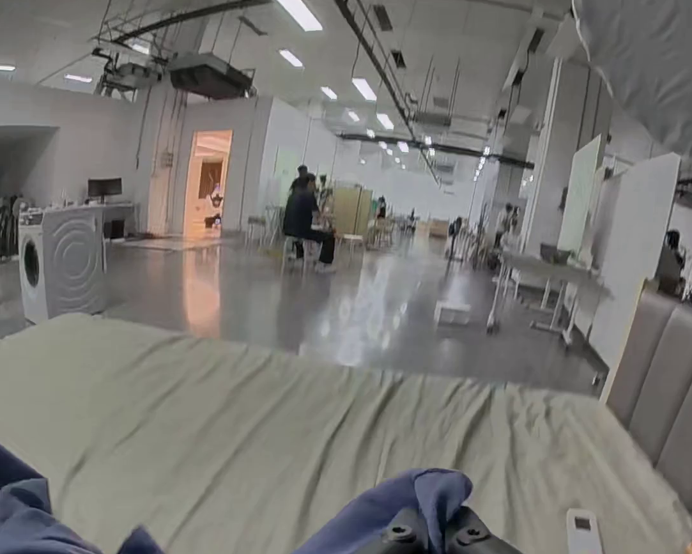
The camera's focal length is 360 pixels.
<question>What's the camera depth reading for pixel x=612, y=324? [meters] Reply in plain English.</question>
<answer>Maybe 2.333m.</answer>
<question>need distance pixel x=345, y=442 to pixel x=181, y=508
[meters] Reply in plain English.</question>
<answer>It comes to 0.317m.</answer>
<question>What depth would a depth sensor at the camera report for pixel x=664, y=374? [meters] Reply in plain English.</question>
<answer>Pixel x=664, y=374 sits about 0.555m away.</answer>
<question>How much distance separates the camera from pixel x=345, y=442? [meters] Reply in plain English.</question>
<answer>I'd estimate 0.622m.</answer>
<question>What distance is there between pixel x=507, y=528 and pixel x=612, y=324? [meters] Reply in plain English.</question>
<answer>About 2.696m, straight-line.</answer>
